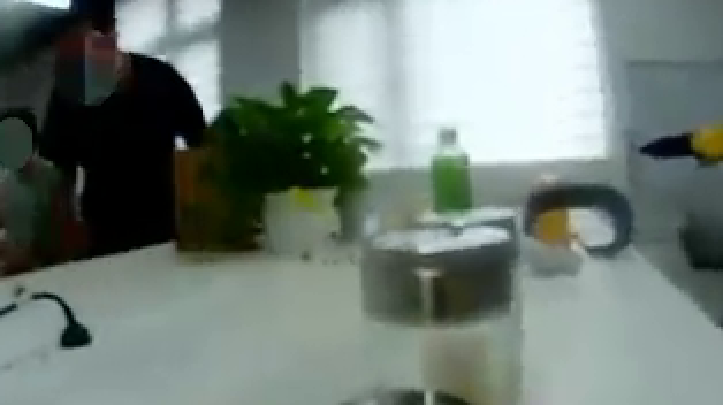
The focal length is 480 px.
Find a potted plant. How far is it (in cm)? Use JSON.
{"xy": [291, 157], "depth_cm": 98.0}
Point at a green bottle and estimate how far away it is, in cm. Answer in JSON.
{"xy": [450, 162], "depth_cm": 74.5}
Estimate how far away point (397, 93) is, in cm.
265.8
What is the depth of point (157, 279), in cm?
77.2
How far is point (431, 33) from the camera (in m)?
2.563
